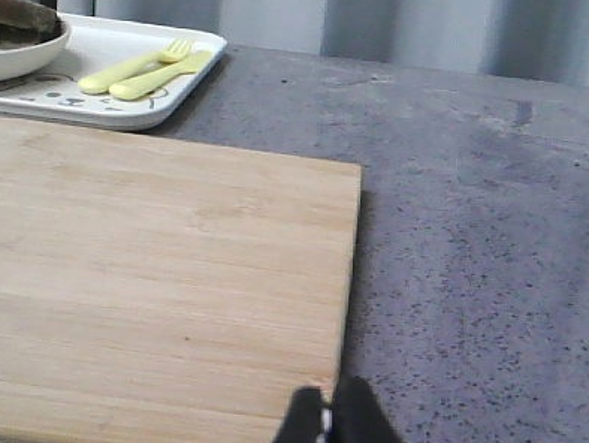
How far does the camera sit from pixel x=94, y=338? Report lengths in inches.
9.6 in

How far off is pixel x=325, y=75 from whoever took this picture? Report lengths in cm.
66.0 cm

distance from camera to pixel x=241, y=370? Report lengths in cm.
23.5 cm

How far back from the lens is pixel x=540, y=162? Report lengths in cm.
49.7 cm

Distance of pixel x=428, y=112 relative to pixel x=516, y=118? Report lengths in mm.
75 mm

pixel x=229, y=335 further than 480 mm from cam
No

